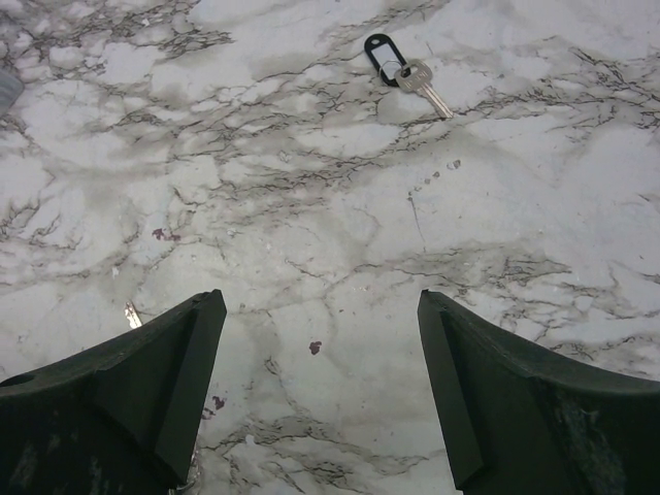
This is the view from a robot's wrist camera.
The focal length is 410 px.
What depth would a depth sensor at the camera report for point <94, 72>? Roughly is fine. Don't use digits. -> three hundred fifty-six millimetres
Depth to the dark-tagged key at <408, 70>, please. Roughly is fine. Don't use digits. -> two hundred ninety-five millimetres
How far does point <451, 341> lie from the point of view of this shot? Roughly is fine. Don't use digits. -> one hundred ten millimetres
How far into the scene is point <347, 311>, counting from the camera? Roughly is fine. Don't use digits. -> two hundred seventy-four millimetres
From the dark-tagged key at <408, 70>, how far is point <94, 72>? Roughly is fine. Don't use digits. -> two hundred seventy-seven millimetres
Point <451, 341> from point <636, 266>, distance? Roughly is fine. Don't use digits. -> two hundred four millimetres
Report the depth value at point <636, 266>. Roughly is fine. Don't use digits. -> two hundred forty-four millimetres
